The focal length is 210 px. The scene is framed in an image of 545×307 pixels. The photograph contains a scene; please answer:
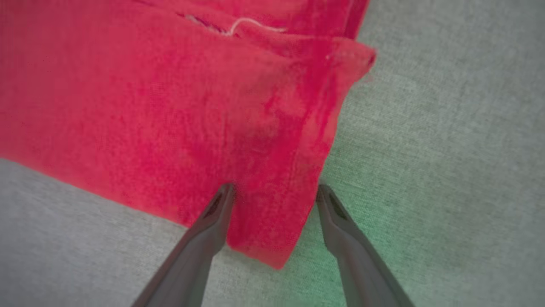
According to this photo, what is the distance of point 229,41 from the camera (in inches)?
3.62

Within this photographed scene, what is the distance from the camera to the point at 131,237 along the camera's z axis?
0.108m

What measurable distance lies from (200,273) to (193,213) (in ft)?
0.134

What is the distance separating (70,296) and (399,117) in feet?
0.676

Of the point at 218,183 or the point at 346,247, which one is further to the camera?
the point at 218,183

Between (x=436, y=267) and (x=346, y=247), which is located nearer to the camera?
(x=346, y=247)

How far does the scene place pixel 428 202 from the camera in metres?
0.098

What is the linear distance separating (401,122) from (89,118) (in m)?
0.149

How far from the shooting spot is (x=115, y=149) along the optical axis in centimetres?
10.2

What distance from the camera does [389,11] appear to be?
91 millimetres

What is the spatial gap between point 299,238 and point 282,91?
70 mm

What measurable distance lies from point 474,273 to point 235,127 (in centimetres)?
14.1

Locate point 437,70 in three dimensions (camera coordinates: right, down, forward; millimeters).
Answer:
(75, -45, 92)

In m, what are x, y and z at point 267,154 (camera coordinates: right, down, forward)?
(-0.002, -0.007, 0.097)

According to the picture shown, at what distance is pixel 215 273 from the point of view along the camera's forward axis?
4.26 inches

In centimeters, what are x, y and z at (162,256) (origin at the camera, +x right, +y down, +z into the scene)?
(-5.7, 4.6, 10.8)

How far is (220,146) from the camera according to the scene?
98mm

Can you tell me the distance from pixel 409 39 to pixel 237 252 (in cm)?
12.9

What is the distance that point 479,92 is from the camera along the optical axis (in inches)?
3.66

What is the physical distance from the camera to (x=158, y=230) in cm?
10.6
